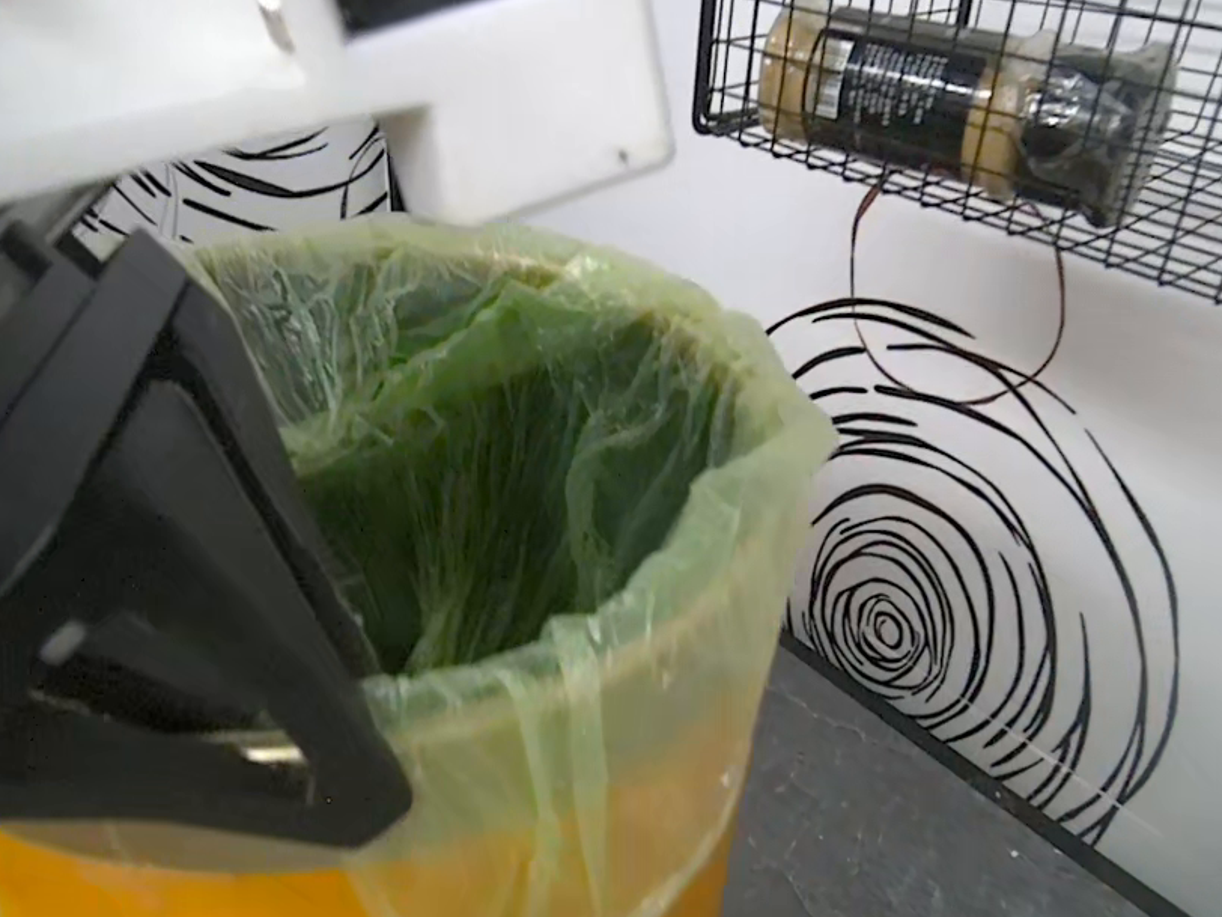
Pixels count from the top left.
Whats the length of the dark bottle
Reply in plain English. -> 0.110 m or so.
